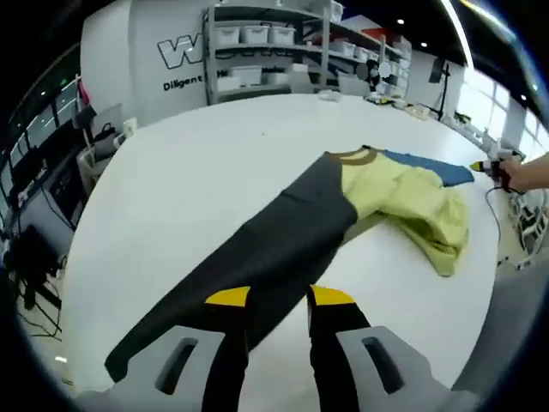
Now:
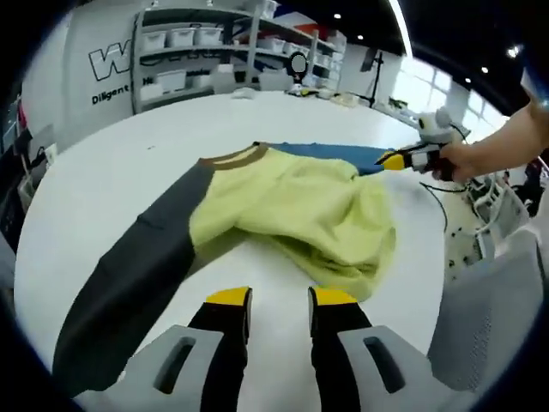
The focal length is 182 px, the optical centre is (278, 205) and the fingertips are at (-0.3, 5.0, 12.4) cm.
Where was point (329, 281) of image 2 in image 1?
[435, 256]
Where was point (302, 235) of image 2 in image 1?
[427, 220]
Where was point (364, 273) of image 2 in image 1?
[454, 253]
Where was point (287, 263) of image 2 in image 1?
[409, 242]
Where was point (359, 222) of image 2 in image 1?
[449, 220]
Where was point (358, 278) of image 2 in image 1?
[451, 255]
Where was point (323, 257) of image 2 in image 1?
[433, 238]
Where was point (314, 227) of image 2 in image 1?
[433, 216]
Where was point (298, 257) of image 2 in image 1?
[417, 238]
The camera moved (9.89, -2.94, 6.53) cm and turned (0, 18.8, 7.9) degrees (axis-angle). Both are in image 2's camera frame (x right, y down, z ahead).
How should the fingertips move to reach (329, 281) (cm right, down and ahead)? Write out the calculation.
Same point in image 1: (435, 256)
Lens distortion: significant, but it mostly cancels in the depth
Corrected for the turn = (435, 256) rotated by (0, -18.8, -7.9) degrees = (356, 232)
Parallax in y = 232 - 281 = -49 px
Pixels from centre = 232 - 205 = 27 px
Depth = (focal length · move down - pixels from centre · move ahead) / parallax = (182 · (-2.94) - 27 · 6.53) / (-49) = (-535.08 - 176.31) / (-49) = -711.39 / (-49) = 14.5 cm
Right of the camera ≈ 4.4 cm
Down from the camera ≈ 6.6 cm
From the fingertips = (right, down, depth) - fingertips = (4.4, 6.6, 14.5) - (-0.3, 5.0, 12.4) = (4.7, 1.6, 2.1) cm
Would closing now pinch that exact spot? no
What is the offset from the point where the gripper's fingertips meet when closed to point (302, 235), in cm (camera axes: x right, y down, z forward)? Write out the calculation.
Same point in image 1: (427, 220)
Lens distortion: too large to triangulate
Depth ≈ 15.1 cm
Right of the camera = (x - centre x) · depth / focal length = (302 - 278) · 15.1 / 182 = 2.0 cm
Down from the camera = (y - centre y) · depth / focal length = (235 - 205) · 15.1 / 182 = 2.5 cm
From the fingertips = (right, down, depth) - fingertips = (2.0, 2.5, 15.1) - (-0.3, 5.0, 12.4) = (2.3, -2.5, 2.7) cm
Would closing now pinch that exact spot? no
